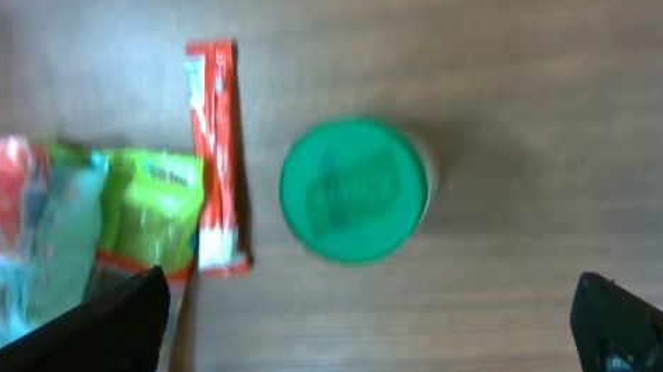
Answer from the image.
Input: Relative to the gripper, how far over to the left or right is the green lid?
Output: left 0.3 inches
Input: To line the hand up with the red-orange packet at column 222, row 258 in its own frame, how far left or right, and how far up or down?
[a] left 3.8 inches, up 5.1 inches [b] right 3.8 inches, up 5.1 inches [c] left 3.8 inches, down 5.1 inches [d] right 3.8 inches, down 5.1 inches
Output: c
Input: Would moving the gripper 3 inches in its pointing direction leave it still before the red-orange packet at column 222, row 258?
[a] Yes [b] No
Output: a
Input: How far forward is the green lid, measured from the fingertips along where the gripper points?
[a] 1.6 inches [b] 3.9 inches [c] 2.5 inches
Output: b
